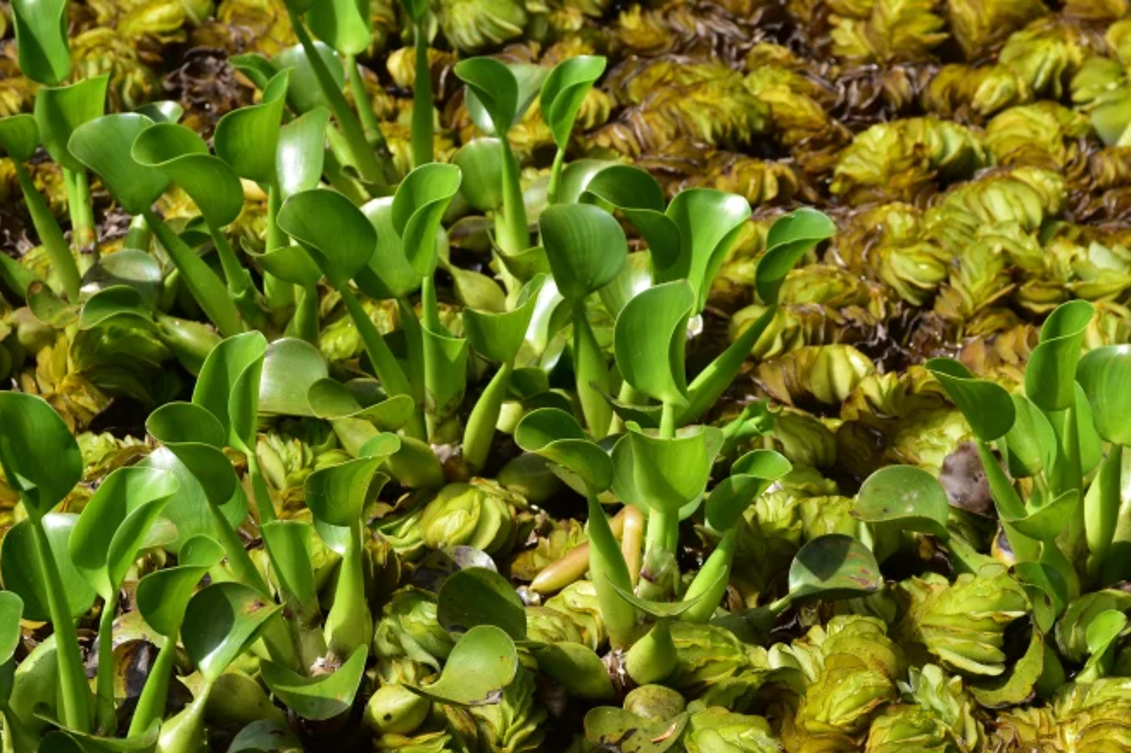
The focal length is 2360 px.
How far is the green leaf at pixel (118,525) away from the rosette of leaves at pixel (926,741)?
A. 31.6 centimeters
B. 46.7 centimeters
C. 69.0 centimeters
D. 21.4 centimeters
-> A
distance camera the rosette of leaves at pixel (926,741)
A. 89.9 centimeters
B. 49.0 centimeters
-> A
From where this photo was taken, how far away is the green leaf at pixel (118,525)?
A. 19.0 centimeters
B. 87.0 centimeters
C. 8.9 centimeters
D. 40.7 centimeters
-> B
